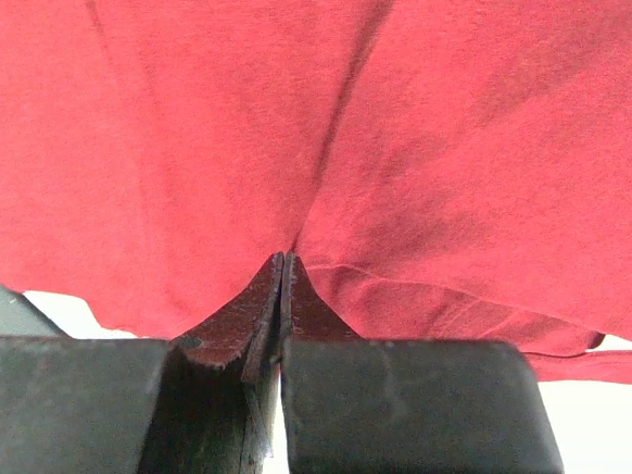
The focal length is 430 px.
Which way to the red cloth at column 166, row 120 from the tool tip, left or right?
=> It's left for the red cloth at column 166, row 120.
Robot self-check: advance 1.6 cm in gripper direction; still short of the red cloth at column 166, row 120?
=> yes
